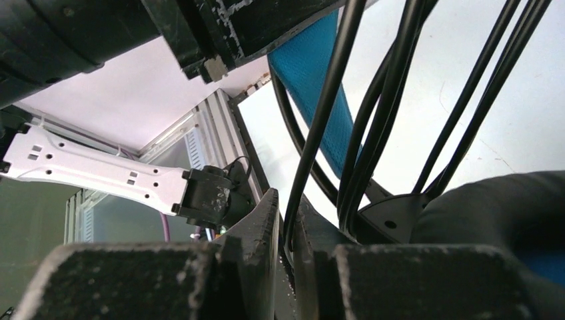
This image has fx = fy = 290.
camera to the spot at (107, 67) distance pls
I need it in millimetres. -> 544 millimetres
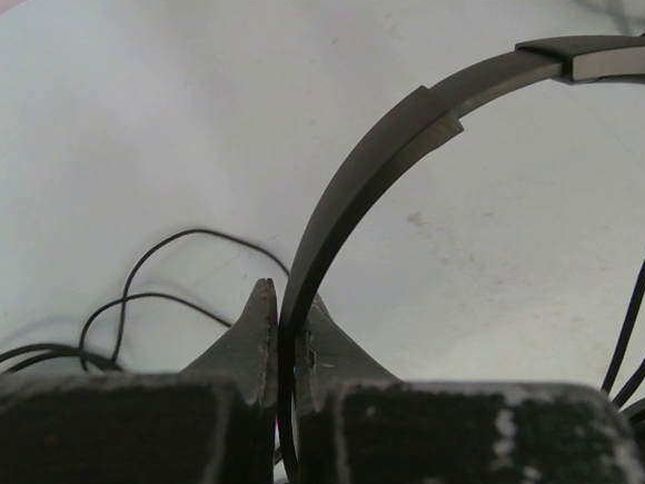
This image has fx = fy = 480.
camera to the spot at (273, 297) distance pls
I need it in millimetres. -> 125 millimetres
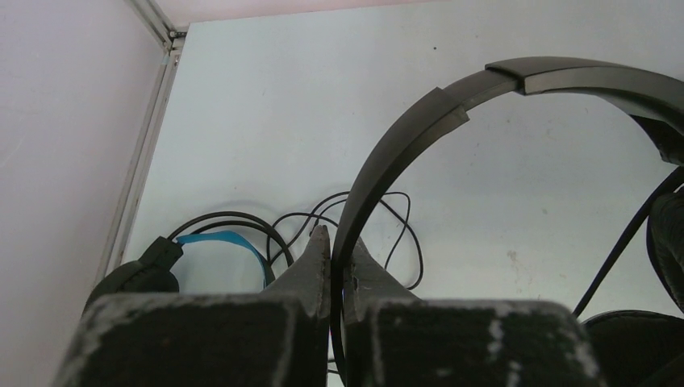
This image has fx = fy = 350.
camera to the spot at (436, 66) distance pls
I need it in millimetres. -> 528 millimetres
